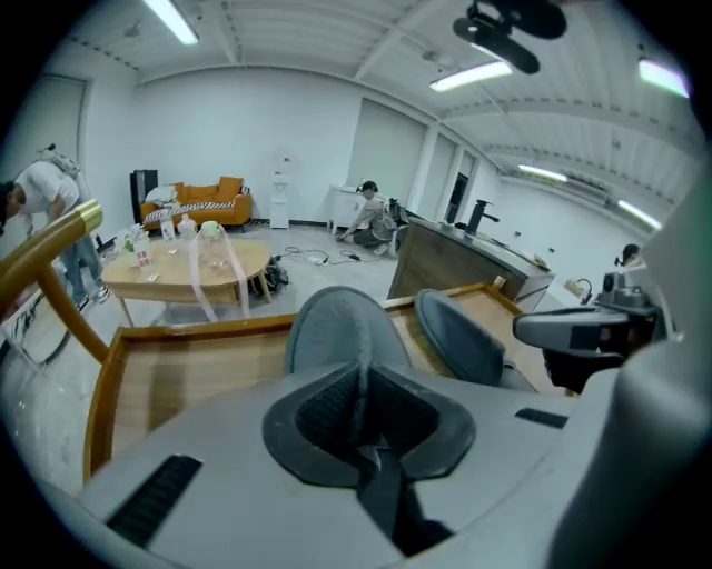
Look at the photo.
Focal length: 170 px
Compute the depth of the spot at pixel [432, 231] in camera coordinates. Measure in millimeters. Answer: 550
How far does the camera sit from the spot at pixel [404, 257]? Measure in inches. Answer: 27.6
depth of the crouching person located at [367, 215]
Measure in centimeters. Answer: 207.7
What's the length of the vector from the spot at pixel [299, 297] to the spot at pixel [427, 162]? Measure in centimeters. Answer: 359.2
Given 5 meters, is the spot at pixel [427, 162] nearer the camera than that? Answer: yes
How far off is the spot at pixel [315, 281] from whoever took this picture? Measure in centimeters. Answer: 142.6
